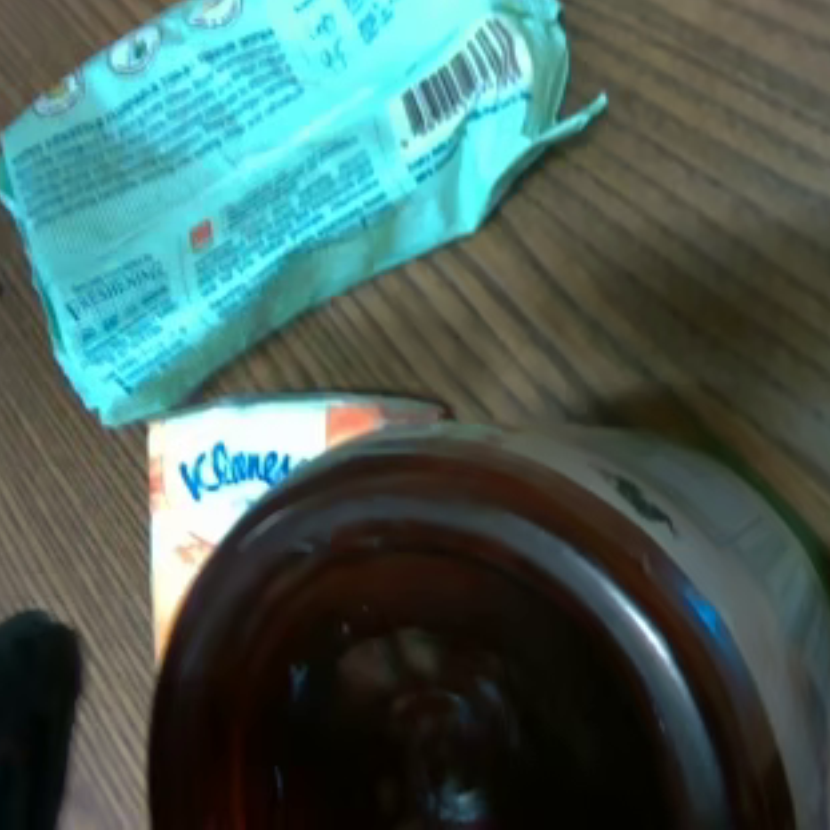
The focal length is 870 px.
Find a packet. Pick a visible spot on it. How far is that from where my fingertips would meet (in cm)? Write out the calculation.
Where the fingertips would meet: at (492, 664), depth ≈ 9.5 cm
Packet: at (297, 134), depth ≈ 16.6 cm
Ahead = object depth - fingertip depth = 16.6 - 9.5 = 7.1 cm
Right of the fingertips ≈ -3.8 cm
Down from the fingertips ≈ -7.5 cm
Straight-line distance = sqrt(ahead^2 + right^2 + down^2) = sqrt(7.1^2 + (-3.8)^2 + (-7.5)^2) = 11.0 cm
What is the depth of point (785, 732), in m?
0.070
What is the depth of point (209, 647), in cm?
8.3
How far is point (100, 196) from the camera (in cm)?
17.1
